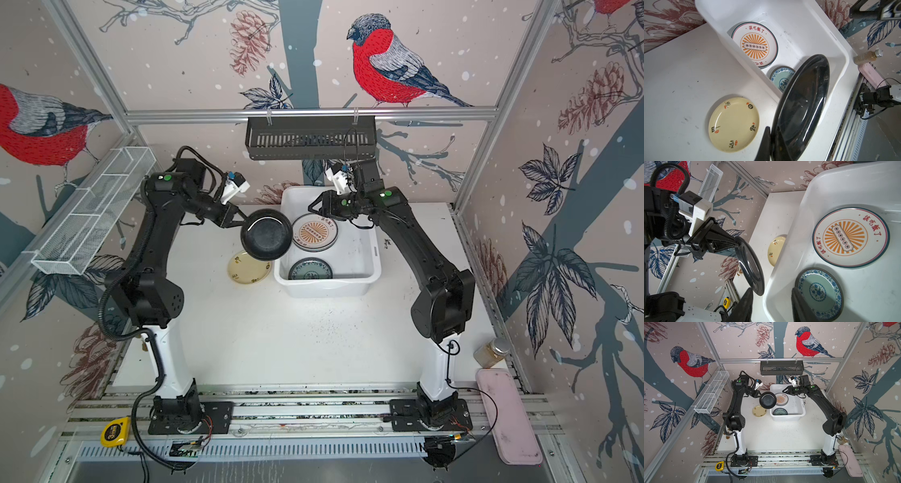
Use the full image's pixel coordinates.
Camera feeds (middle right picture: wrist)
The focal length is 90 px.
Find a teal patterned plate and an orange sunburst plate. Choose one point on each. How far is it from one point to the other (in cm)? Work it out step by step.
Teal patterned plate: pixel (819, 290), depth ~ 30.9 cm
Orange sunburst plate: pixel (849, 237), depth ~ 27.5 cm
Gap in the image plane ~ 18.5 cm
Depth gap = 30.9 - 27.5 = 3.4 cm
Straight-line distance = sqrt(gap in the image plane**2 + depth gap**2) = sqrt(18.5**2 + 3.4**2) = 18.8 cm
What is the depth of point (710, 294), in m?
0.711
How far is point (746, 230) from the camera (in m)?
0.743
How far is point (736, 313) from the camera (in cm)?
6.2
